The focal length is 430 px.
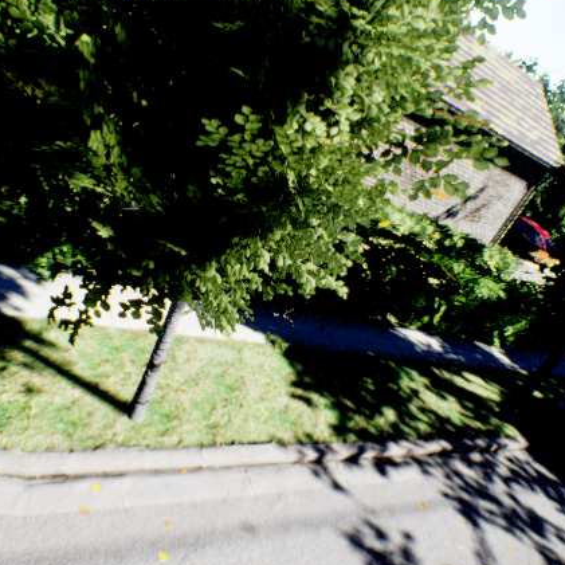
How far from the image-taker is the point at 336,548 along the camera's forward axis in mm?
4468

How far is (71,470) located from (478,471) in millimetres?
5848

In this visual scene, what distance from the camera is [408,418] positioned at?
6936 millimetres

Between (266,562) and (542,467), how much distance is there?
6.04m

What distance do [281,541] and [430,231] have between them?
10628mm

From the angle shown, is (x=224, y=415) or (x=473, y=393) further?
(x=473, y=393)

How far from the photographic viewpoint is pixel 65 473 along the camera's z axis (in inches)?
151

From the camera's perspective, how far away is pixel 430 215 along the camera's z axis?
1370cm

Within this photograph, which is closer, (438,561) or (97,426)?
(97,426)

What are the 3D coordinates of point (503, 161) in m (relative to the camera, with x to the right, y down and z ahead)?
(1.51, -0.83, 2.97)

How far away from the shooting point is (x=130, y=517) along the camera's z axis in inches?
150

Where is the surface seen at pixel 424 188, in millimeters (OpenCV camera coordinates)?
(1002, -663, 3060)

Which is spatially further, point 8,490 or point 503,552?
point 503,552

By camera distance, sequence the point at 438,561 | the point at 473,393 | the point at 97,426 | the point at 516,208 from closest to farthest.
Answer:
1. the point at 97,426
2. the point at 438,561
3. the point at 473,393
4. the point at 516,208

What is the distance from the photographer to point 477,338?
38.4ft

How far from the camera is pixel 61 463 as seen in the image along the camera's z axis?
3809 mm

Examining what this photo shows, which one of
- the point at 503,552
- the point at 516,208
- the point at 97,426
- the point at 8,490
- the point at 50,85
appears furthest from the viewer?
the point at 516,208

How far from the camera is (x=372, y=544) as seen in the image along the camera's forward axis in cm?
471

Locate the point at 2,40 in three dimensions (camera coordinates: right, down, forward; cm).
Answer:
(-138, -118, 207)

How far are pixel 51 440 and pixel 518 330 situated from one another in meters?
11.8

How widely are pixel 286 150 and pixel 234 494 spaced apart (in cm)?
379

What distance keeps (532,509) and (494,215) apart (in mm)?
10685

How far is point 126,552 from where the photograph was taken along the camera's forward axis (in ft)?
11.7
